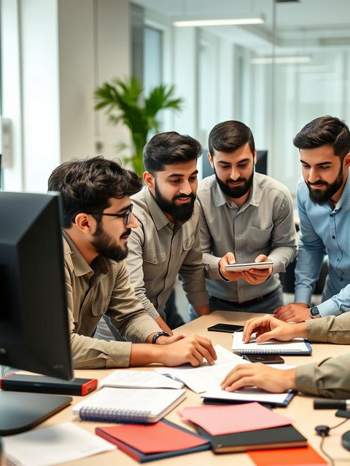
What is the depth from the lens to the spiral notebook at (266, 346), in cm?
214.1
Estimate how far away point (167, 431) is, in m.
1.42
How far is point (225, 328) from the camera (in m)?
2.50
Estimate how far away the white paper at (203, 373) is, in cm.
189.5
